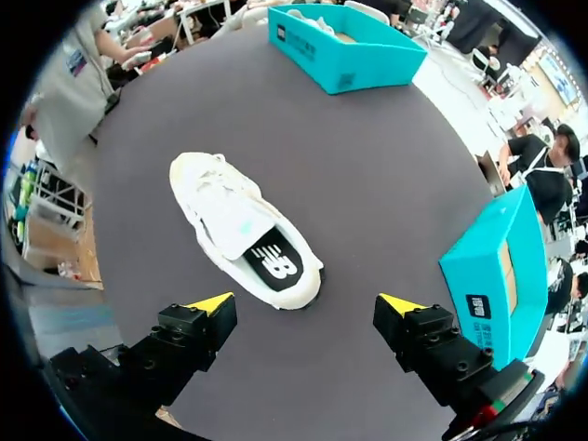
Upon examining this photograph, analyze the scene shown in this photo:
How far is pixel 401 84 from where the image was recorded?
394mm

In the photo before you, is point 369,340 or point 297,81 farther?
point 297,81

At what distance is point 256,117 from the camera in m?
0.347

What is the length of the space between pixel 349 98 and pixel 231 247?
39.9 cm

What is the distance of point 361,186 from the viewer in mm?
316

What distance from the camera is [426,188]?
32.2 cm

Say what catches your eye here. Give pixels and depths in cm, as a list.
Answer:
- shoe (242, 239): 19.9 cm
- insole (266, 259): 23.7 cm

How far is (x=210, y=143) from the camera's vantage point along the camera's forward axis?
33.1 centimetres

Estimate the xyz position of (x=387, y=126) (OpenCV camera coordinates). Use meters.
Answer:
(0.198, -0.205, 0.354)

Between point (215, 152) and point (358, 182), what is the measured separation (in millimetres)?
263

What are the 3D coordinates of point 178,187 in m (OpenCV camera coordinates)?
(-0.166, -0.048, 0.242)

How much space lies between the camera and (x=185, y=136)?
336mm

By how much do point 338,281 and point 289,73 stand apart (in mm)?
476

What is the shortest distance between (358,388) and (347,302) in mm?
171

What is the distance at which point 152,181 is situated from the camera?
0.311 meters

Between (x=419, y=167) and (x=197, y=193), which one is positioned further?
(x=419, y=167)

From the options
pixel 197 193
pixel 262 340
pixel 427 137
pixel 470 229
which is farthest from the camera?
pixel 427 137

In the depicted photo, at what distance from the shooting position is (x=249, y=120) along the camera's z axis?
34.5 centimetres
